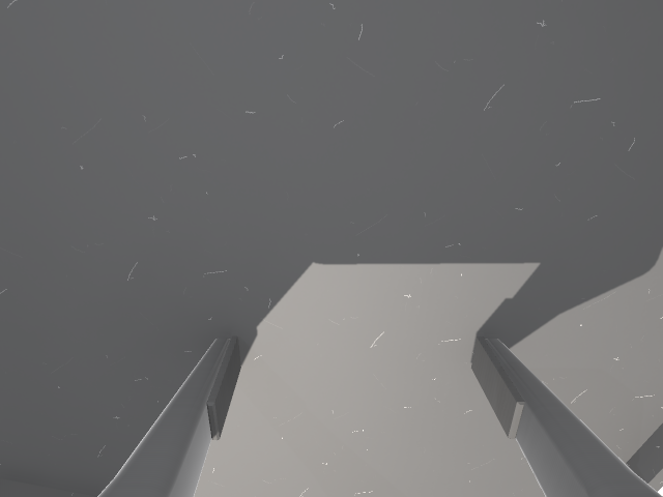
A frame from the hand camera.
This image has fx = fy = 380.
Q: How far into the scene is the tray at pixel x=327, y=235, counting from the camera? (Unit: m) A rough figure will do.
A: Approximately 0.10 meters.
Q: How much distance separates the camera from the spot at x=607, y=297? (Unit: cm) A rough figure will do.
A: Approximately 11 centimeters.
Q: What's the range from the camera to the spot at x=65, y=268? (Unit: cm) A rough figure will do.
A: Approximately 10 centimeters.
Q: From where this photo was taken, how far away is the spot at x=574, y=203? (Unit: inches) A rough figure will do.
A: Approximately 4 inches.
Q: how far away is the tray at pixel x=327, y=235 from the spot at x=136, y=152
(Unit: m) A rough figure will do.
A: Approximately 0.05 meters.
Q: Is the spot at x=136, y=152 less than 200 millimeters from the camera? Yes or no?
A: Yes.
